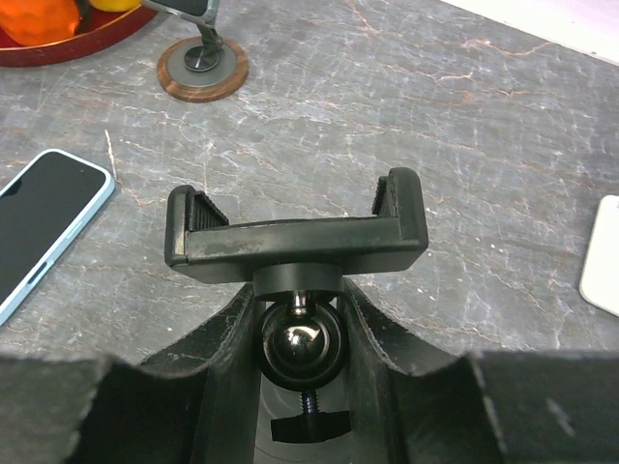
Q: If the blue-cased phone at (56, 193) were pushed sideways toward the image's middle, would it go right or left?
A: Right
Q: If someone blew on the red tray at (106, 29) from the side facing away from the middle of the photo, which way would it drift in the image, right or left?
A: Right
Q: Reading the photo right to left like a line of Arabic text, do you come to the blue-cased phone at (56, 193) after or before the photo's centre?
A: After
